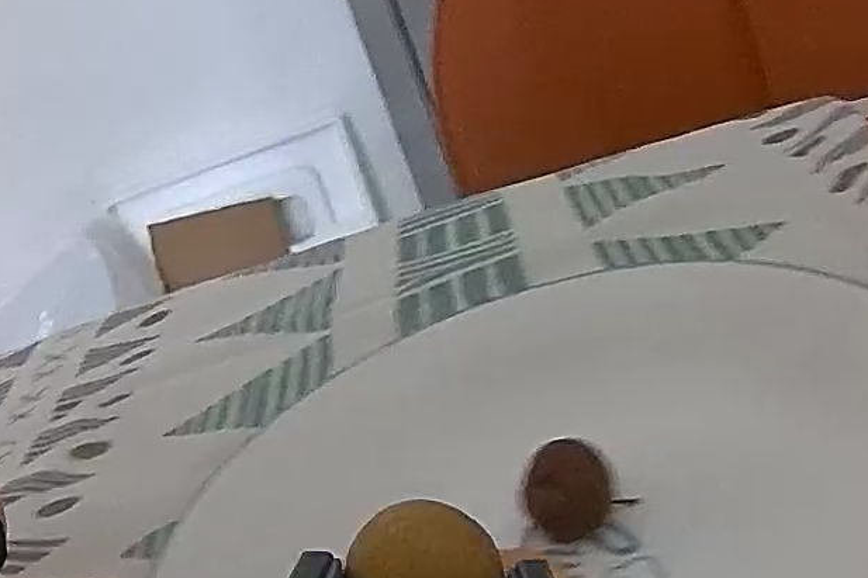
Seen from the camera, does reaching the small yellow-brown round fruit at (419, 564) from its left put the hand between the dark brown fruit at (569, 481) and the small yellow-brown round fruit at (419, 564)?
no
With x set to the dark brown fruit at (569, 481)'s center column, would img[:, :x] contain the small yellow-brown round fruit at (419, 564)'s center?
yes
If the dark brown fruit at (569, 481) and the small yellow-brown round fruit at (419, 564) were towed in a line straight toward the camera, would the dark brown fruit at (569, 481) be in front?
no
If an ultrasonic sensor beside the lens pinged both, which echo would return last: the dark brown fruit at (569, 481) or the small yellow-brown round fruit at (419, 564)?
the dark brown fruit
